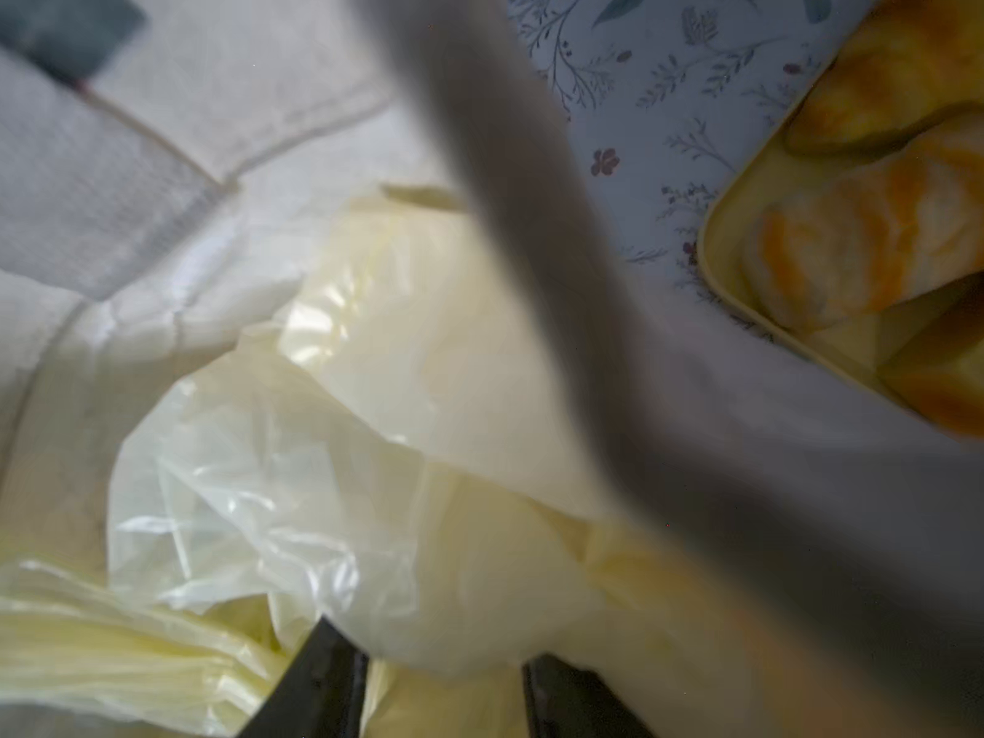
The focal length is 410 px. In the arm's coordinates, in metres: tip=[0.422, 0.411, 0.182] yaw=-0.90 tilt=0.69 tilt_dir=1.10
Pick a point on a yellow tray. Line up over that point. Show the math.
Yellow tray: pixel (851, 347)
Spot straight below the gripper: (531, 491)
Offset right in the image ≈ 0.158 m
Offset up in the image ≈ 0.072 m
Image right, in the arm's axes = (cos(yaw), sin(yaw)) = (cos(-0.90), sin(-0.90)) = (0.622, -0.783)
Image up, in the arm's axes = (-sin(yaw), cos(yaw)) = (0.783, 0.622)
Move = offset right × image right + offset up × image up = 0.158 × (0.622, -0.783) + 0.072 × (0.783, 0.622) = (0.155, -0.079) m
Target = tip + move = (0.422, 0.411) + (0.155, -0.079) = (0.577, 0.332) m
Length of the move = √(0.155² + (-0.079)²) = 0.174 m
Already lined up (within 0.02 m)? 0.174 ≥ 0.02, so no
